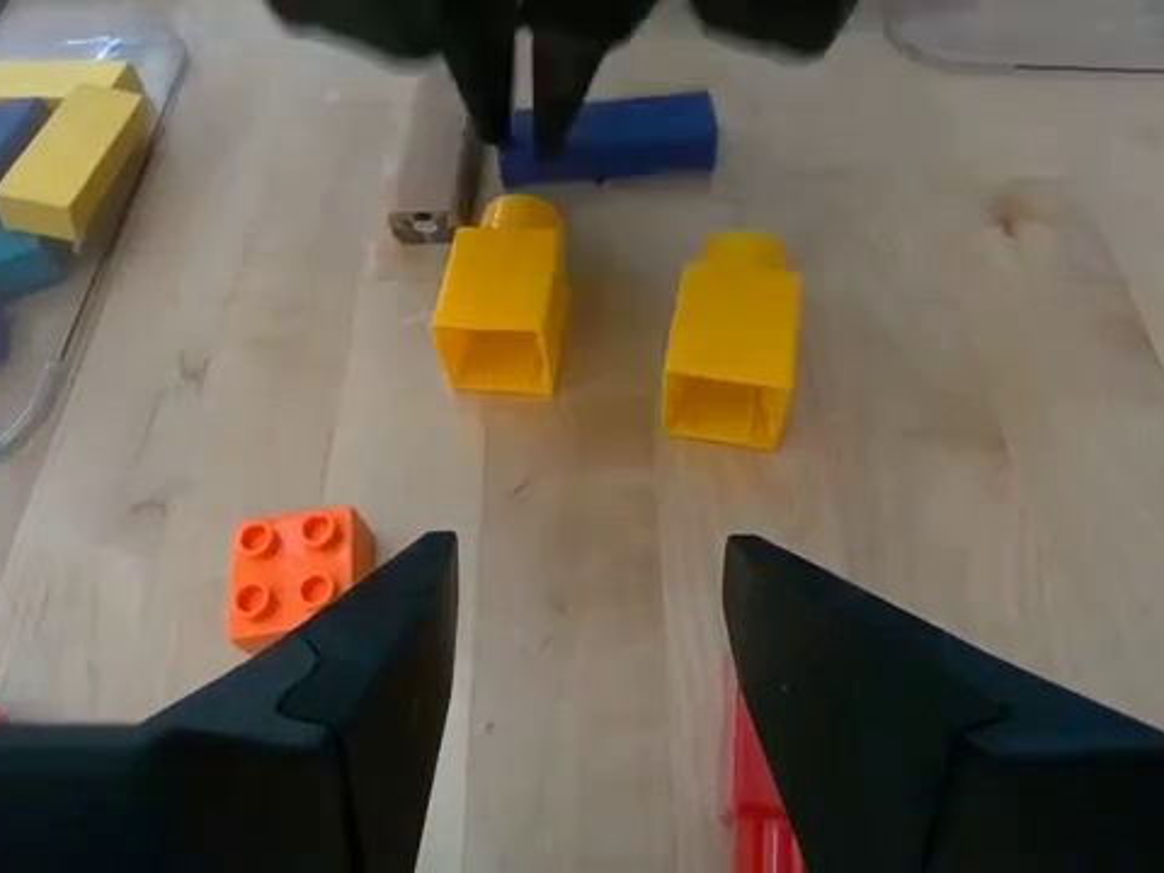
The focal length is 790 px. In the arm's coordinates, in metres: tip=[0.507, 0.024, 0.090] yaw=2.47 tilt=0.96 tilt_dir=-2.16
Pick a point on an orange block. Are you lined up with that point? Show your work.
Orange block: pixel (306, 549)
Spot straight below the gripper: (609, 742)
Offset right in the picture ≈ -0.071 m
Offset up in the picture ≈ 0.043 m
Picture right, in the arm's axes = (cos(yaw), sin(yaw)) = (cos(2.47), sin(2.47)) = (-0.783, 0.622)
Picture up, in the arm's axes = (-sin(yaw), cos(yaw)) = (-0.622, -0.783)
Move = offset right × picture right + offset up × picture up = -0.071 × (-0.783, 0.622) + 0.043 × (-0.622, -0.783) = (0.029, -0.078) m
Goal = tip + move = (0.507, 0.024) + (0.029, -0.078) = (0.536, -0.054) m
Length of the move = √(0.029² + (-0.078)²) = 0.083 m
Lined up (within 0.02 m)? 0.083 ≥ 0.02, so no
